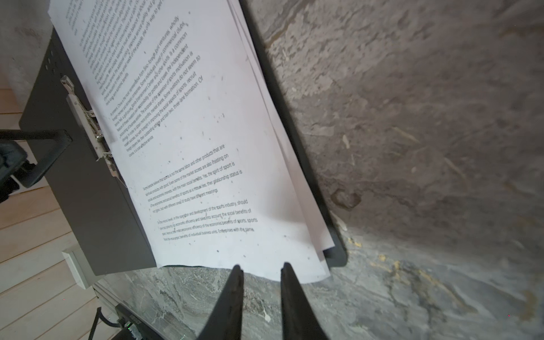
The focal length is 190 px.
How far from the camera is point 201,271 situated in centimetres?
20.3

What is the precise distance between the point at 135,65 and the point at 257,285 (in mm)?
200

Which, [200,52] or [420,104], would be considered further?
[200,52]

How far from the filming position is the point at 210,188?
0.490 feet

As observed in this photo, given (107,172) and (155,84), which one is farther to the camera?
(107,172)

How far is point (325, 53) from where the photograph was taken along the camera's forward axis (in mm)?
88

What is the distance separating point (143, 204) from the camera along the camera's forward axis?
220mm

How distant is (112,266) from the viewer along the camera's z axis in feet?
1.11

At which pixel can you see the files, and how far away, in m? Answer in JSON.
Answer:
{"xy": [191, 132], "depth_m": 0.143}

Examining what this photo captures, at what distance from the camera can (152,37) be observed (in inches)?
5.43

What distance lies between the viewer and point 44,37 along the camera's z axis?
0.830 feet

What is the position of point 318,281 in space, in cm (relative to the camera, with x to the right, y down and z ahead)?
(3.9, 7.1, 12.6)

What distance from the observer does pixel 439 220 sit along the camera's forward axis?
8.3 centimetres

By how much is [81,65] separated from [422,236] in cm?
32.5

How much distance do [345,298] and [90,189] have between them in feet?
1.17

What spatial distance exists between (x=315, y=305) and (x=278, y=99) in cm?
13.1

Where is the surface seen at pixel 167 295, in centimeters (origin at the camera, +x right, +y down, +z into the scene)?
(-13.3, 17.3, 27.4)

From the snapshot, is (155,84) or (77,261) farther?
(77,261)

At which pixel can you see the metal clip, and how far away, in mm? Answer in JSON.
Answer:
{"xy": [88, 118], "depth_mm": 226}
